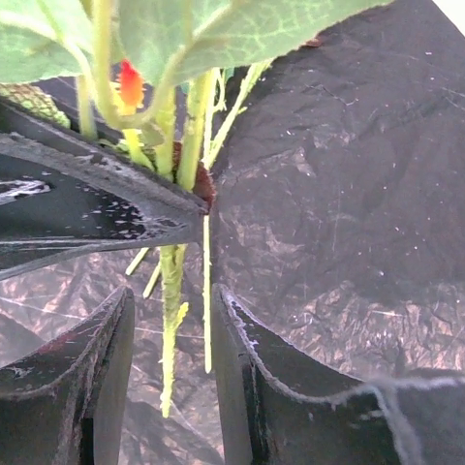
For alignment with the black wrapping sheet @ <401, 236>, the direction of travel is right.
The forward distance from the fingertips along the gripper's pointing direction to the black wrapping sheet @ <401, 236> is 5.4 in.
